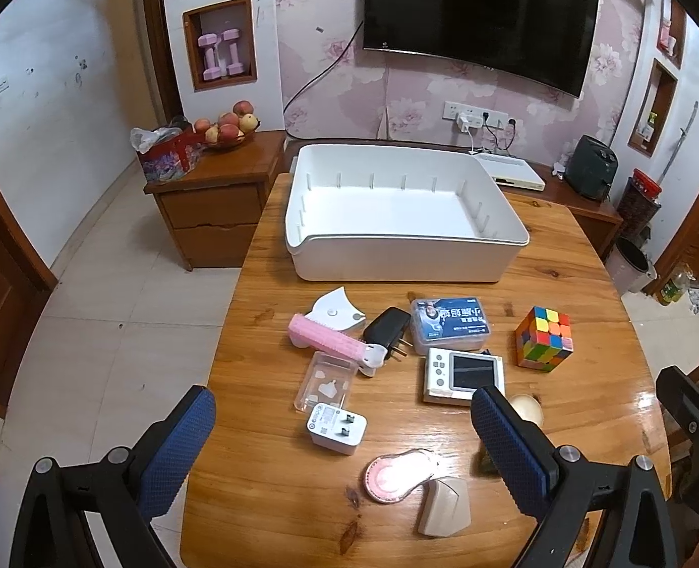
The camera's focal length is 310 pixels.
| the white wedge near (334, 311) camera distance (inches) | 13.3 |
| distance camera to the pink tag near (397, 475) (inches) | 9.1 |
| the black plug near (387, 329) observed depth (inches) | 12.6 |
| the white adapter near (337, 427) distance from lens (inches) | 8.9 |
